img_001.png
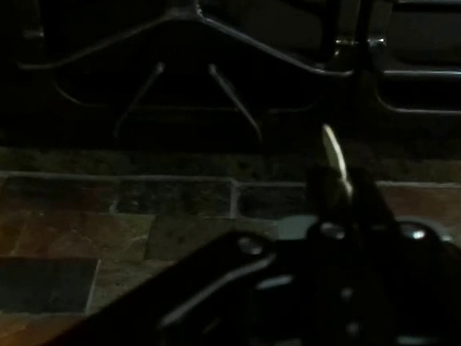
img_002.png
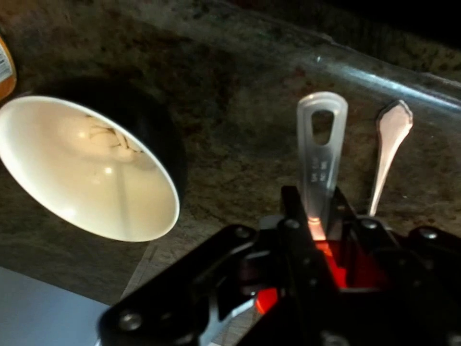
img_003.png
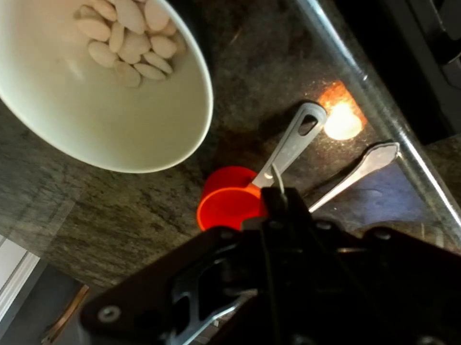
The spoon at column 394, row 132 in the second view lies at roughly 0.204 metres from the camera.
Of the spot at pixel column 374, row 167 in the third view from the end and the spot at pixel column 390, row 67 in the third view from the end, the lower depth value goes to the spot at pixel column 390, row 67 in the third view from the end.
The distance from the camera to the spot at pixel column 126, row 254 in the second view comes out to 0.412 metres.
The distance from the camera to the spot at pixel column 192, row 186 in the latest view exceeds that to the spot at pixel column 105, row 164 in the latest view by 0.105 metres.
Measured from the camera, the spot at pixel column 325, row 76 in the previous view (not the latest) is 0.198 metres away.
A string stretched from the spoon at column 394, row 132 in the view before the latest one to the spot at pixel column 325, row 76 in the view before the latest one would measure 0.053 metres.
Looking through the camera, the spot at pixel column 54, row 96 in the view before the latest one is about 0.174 metres away.
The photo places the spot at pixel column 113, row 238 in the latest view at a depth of 0.394 metres.
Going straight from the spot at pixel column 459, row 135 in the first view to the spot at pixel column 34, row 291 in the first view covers 0.338 metres.
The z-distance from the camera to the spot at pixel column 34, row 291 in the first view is 0.428 metres.
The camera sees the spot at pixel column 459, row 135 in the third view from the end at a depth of 0.451 metres.
